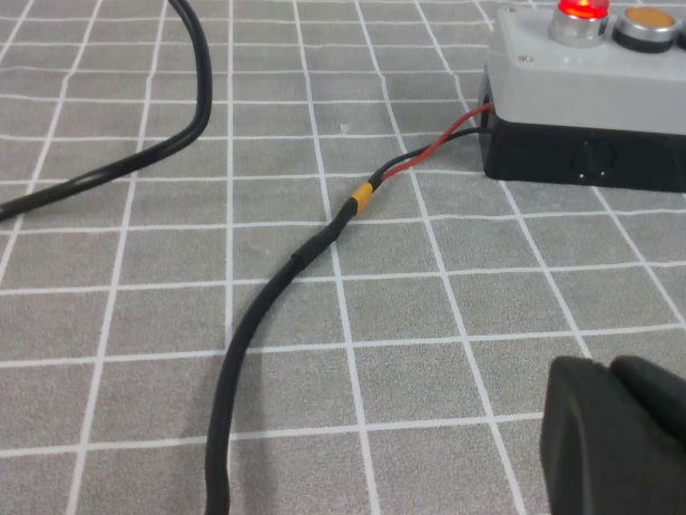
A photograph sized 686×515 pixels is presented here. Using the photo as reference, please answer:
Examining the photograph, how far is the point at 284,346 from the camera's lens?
27.4 cm

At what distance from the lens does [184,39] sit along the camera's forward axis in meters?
0.475

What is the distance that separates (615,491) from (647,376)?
3.4 cm

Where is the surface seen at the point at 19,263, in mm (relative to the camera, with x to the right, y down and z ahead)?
(-144, 3, 303)

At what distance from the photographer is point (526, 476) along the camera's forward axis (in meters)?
0.236

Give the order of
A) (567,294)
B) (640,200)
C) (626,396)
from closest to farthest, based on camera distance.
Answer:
(626,396) → (567,294) → (640,200)

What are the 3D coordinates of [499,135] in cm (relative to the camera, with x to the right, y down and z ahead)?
(8.1, -6.3, 35.0)

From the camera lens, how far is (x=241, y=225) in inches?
12.94

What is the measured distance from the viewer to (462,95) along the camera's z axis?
0.432 meters

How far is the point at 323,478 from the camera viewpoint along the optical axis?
9.10 inches

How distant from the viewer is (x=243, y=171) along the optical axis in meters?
0.362

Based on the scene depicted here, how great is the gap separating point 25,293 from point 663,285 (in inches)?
11.11

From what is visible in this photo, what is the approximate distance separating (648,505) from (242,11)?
1.629 ft

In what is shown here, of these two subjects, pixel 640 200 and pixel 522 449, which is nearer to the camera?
pixel 522 449

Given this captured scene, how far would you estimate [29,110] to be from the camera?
398 millimetres

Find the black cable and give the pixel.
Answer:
(257, 309)

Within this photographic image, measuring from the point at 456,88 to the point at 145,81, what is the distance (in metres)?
0.197

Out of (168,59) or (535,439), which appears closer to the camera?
(535,439)
